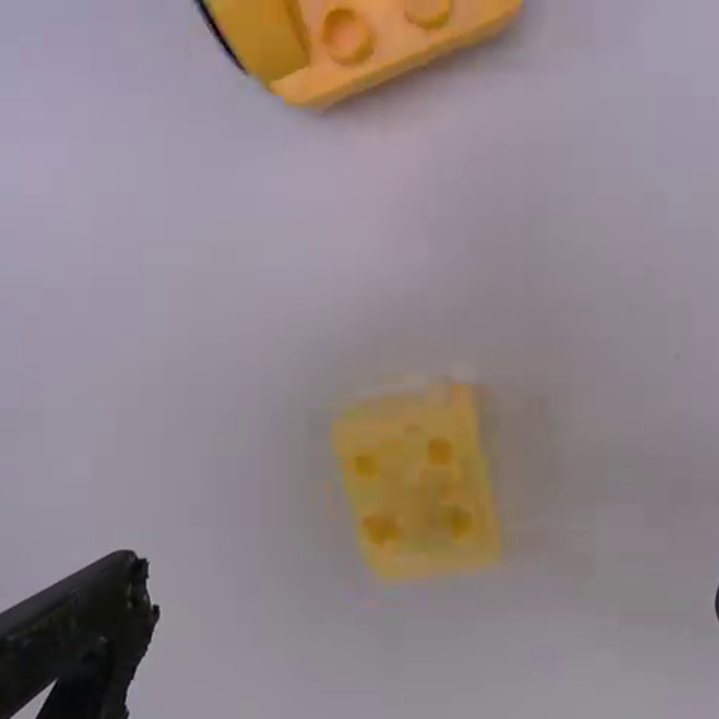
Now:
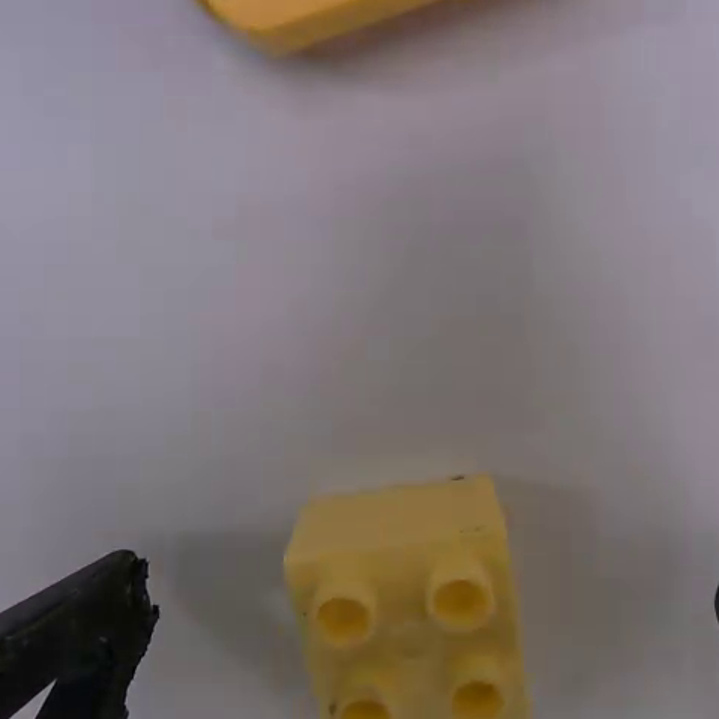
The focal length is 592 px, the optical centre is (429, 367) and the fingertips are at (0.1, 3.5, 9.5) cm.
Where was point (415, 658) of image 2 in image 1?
[413, 501]
